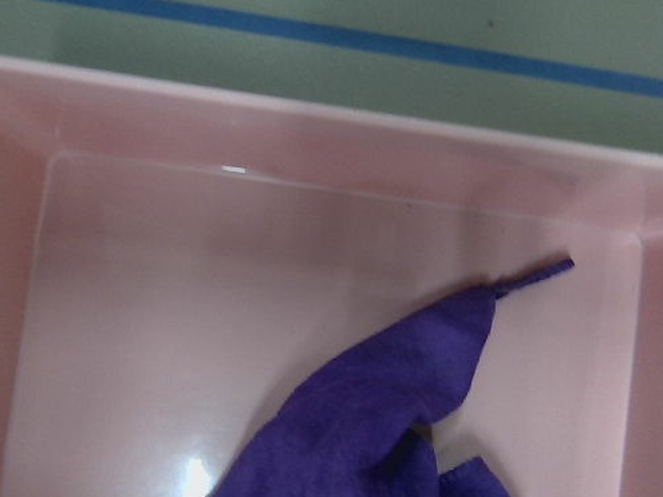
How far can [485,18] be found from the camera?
32.8cm

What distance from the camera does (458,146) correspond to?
0.22m

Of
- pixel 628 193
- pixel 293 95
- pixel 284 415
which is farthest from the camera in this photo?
pixel 293 95

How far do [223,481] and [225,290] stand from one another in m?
0.09

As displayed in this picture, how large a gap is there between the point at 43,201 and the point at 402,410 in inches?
7.74

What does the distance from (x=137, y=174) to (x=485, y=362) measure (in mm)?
197

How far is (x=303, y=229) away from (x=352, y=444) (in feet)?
0.34

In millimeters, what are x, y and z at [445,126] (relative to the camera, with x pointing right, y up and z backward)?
(39, 42, -213)

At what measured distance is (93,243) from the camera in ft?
0.97

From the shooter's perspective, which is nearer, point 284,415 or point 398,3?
point 284,415

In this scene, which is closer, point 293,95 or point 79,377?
point 79,377

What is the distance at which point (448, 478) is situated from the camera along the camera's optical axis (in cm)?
30.6

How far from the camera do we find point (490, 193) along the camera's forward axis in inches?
11.31

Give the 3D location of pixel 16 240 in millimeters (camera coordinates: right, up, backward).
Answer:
(-143, 4, -274)

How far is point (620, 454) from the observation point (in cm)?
32.1

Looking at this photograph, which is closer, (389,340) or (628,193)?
(628,193)

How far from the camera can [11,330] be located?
281 millimetres

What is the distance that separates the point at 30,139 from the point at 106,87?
88 mm

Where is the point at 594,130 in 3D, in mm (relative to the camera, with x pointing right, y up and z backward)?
(136, 61, -330)

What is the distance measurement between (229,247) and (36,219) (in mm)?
93

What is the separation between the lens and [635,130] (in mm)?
332

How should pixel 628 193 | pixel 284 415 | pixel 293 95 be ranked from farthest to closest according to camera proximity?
pixel 293 95, pixel 284 415, pixel 628 193

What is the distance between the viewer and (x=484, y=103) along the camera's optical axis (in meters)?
0.33
